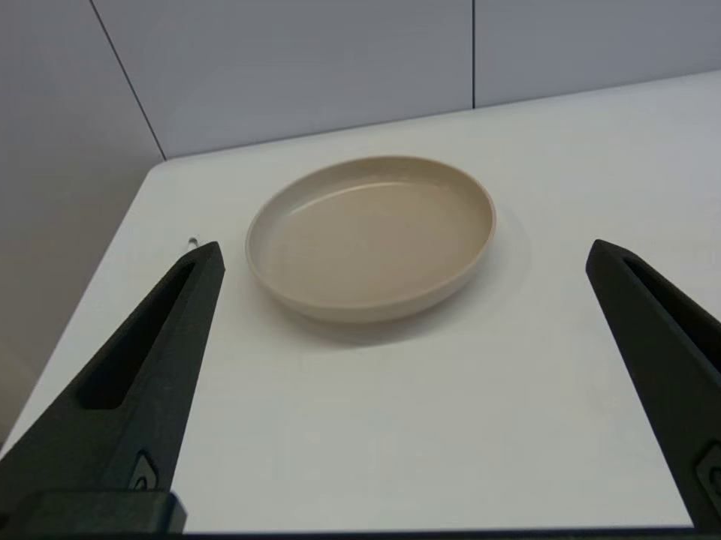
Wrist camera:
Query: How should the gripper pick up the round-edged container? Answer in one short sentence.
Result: Pinch its rim at one side with one finger inside and one outside, and lift it slowly while keeping it level.
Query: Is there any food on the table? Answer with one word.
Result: No
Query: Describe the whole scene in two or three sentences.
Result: A shallow beige dish with a low rim sits on a white tabletop, with plain grey panels behind it. Two dark gripper fingers reach in from the left and right edges of the photo. A small part of something shiny shows just behind the tip of the left finger.
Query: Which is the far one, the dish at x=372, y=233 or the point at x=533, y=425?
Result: the dish at x=372, y=233
